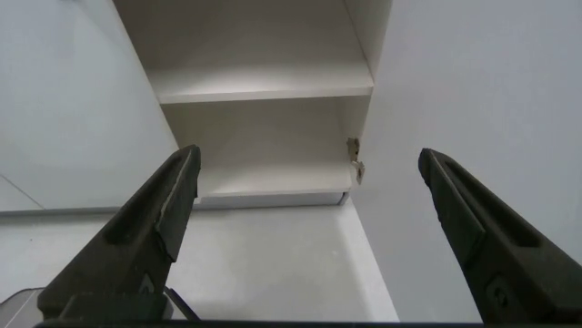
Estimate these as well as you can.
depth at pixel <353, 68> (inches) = 22.4
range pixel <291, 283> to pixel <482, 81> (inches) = 23.1
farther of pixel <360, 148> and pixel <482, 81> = pixel <360, 148>
